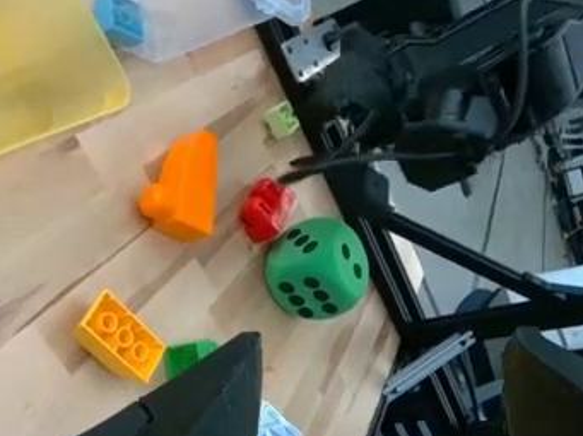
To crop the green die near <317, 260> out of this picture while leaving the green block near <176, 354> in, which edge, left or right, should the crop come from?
right

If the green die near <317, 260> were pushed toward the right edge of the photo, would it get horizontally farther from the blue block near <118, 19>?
yes

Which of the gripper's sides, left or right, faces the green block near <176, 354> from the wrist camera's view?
left

